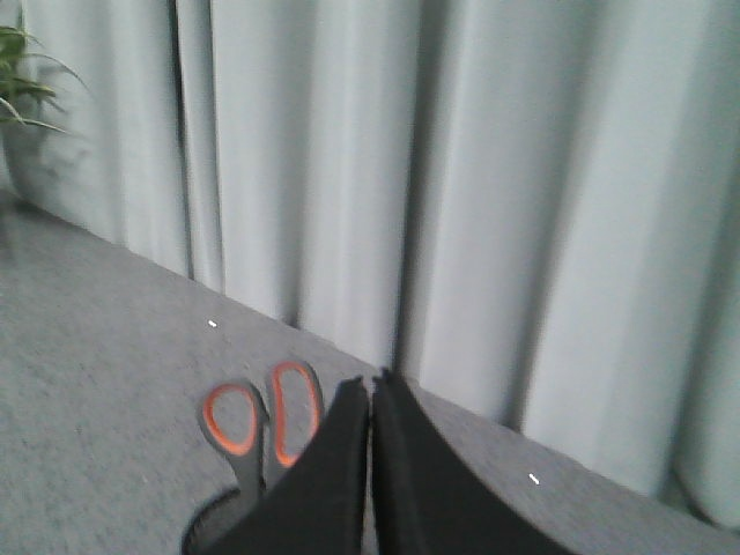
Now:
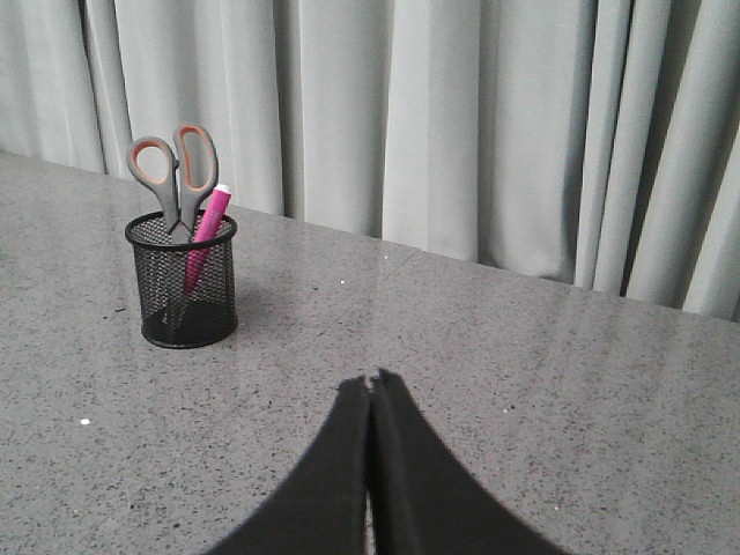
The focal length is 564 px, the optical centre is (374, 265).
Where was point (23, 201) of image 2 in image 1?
[92, 326]
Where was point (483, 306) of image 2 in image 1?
out of view
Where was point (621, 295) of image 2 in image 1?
out of view
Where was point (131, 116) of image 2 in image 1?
[223, 222]
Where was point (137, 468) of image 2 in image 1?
out of view
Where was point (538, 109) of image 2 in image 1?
out of view
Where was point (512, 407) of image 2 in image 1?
out of view
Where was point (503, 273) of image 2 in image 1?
[710, 539]
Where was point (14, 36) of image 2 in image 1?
[103, 111]
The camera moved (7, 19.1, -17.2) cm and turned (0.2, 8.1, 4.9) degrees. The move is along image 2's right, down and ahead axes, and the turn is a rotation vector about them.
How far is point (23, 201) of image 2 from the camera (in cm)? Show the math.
In image 1: (92, 326)
Lens distortion: small
With the camera's turn undone = (92, 326) rotated by (-0.2, -8.1, -4.9) degrees = (-9, 363)
Disparity in y = 363 − 201 = 162 px
Pixels from centre = 363 − 265 = 98 px
Depth = (focal length × move down − pixels from centre × move ahead) / disparity = (564 × 19.1 − 98 × (-17.2)) / 162 = (10772.4 − (-1685.6)) / 162 = 12458 / 162 = 76.9 cm
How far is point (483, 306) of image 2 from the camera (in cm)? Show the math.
In image 1: out of view, so can't triangulate
Depth ≈ 58.7 cm
